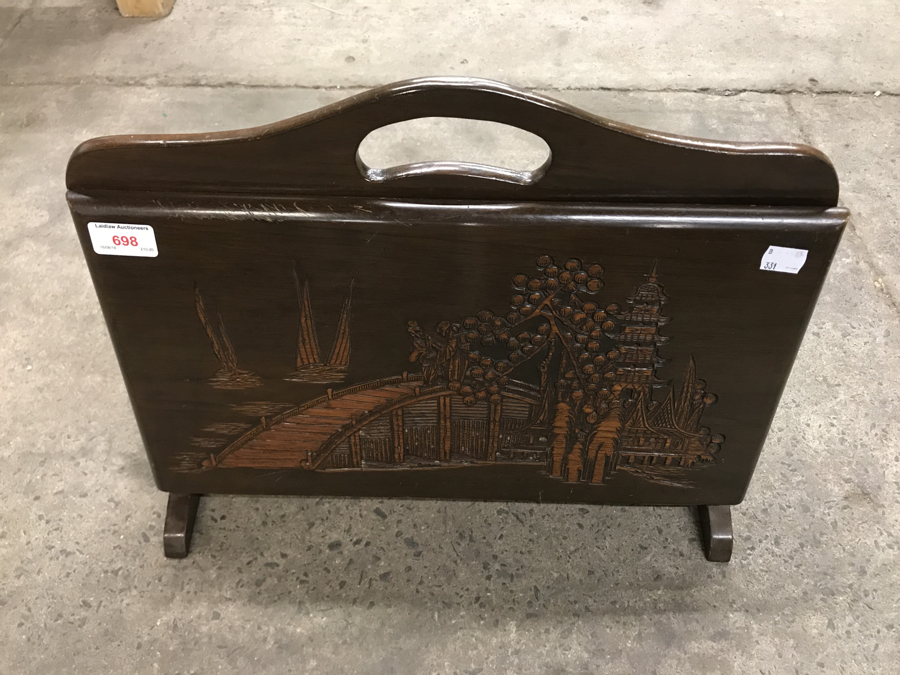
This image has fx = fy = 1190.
Ranking the surface at (127, 174) and the wooden foot seen at (179, 524) by depth, the farther comes out as the wooden foot seen at (179, 524).
In camera coordinates, the polished wood edge seen at (444, 206) has a depth of 25.2 in.
In camera coordinates, the curved top rail has a depth of 24.1 in.
The surface at (700, 562) has a depth from the camera of 32.0 in.
The direct distance between the curved top rail seen at (563, 126) and the wooden foot seen at (179, 524) works out to 15.2 in.
The polished wood edge seen at (444, 206) and the surface at (414, 383) are 5.0 in apart.
Of the surface at (95, 347) and the surface at (414, 383), the shallower in depth is the surface at (414, 383).
